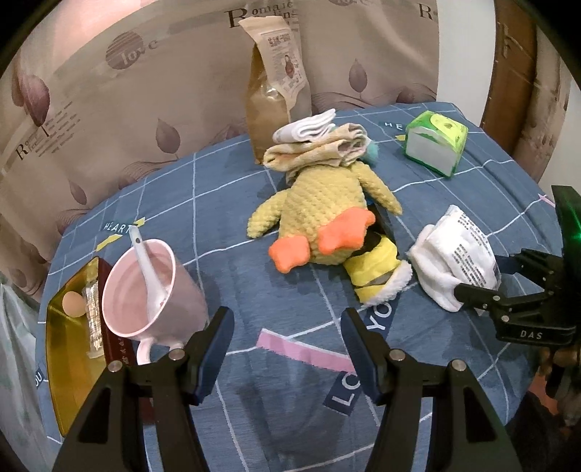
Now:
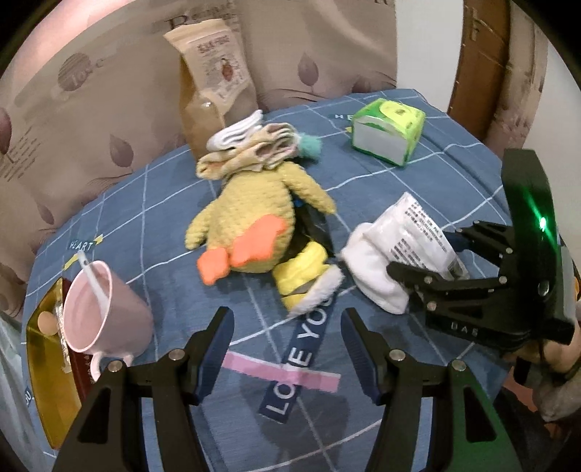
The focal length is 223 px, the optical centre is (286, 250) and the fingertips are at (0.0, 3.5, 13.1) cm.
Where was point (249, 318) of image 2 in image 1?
[318, 309]
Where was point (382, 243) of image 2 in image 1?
[443, 246]
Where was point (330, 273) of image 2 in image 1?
[404, 267]
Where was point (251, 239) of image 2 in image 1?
[341, 228]
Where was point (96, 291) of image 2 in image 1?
[146, 272]
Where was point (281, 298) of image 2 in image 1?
[355, 289]
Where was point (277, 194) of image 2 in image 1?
[357, 189]
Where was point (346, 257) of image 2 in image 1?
[415, 254]
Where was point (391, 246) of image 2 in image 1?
[452, 250]
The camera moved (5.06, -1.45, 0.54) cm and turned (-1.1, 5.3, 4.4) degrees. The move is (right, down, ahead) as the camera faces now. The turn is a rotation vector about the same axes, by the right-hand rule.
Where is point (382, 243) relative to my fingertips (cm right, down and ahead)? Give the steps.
Match in image 1: (443, 246)
Lens distortion: too large to triangulate
Estimated depth ~ 18.4 cm
Right of the camera ~ 8.4 cm
Down from the camera ~ -0.6 cm
From the fingertips = (right, down, depth) - fingertips = (8.4, -0.6, 18.4) - (0.0, 3.5, 13.1) = (8.4, -4.1, 5.3) cm
Between the fingers? no
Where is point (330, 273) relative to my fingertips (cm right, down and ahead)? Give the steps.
Match in image 1: (404, 267)
Lens distortion: too large to triangulate
Estimated depth ~ 17.4 cm
Right of the camera = (x - centre x) * depth / focal length = (330 - 286) * 17.4 / 223 = 3.4 cm
Down from the camera = (y - centre y) * depth / focal length = (273 - 250) * 17.4 / 223 = 1.8 cm
From the fingertips = (right, down, depth) - fingertips = (3.4, 1.8, 17.4) - (0.0, 3.5, 13.1) = (3.4, -1.7, 4.3) cm
Between the fingers? no
